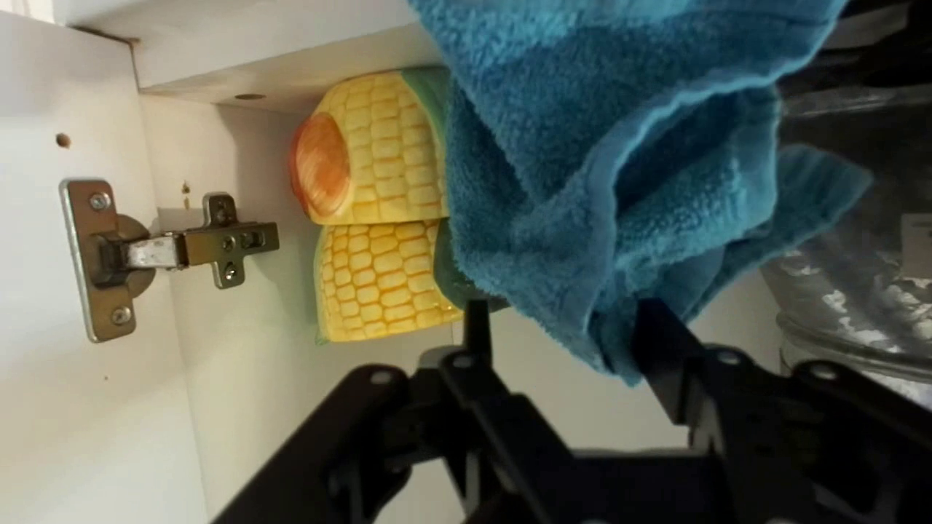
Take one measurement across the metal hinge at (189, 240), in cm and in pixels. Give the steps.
True size ≈ 10.3 cm
Opposite edges: (74, 262), (275, 224)
Size in pixels = √((275 − 74)² + (262 − 224)²) = 205 px
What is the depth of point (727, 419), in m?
0.10
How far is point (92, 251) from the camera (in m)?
0.22
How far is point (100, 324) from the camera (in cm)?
22.0
